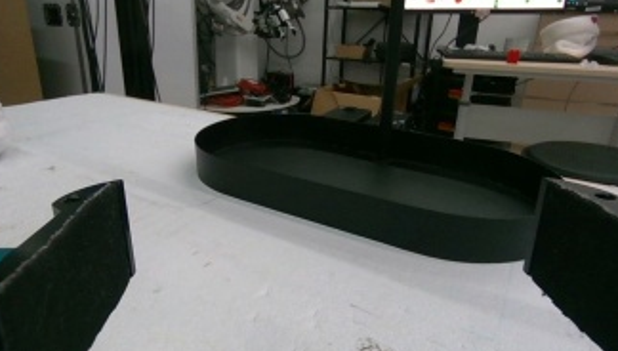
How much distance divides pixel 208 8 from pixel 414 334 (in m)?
2.877

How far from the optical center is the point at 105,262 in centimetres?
8.0

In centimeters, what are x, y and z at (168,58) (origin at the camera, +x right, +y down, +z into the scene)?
(-82.4, -68.7, 238.6)

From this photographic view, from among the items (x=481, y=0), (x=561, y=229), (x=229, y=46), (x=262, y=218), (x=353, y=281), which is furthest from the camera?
(x=229, y=46)

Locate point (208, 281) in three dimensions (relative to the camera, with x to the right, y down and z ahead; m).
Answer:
(-0.054, 0.057, 0.218)

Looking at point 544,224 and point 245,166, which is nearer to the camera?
point 544,224

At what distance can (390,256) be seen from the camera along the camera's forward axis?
0.819ft

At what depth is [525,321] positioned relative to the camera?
201 millimetres

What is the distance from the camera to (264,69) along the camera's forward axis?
144.65 inches

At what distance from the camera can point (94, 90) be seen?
1.320 m

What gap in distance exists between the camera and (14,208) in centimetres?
28.3

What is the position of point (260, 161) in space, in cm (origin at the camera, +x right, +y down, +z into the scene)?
(-4.7, -1.3, 39.2)

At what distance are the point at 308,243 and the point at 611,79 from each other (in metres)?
1.343

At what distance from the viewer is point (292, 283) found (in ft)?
0.722

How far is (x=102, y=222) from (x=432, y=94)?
282.7 cm

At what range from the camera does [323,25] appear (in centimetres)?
342.8

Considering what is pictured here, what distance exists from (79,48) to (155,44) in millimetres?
416

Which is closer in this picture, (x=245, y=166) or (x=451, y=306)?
(x=451, y=306)

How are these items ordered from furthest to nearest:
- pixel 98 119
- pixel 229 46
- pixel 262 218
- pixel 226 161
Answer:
pixel 229 46 > pixel 98 119 > pixel 226 161 > pixel 262 218

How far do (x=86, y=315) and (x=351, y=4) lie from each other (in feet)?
10.229

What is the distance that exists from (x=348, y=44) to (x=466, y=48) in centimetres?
191.1

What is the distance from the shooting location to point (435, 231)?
0.244 meters

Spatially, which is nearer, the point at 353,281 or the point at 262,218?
the point at 353,281
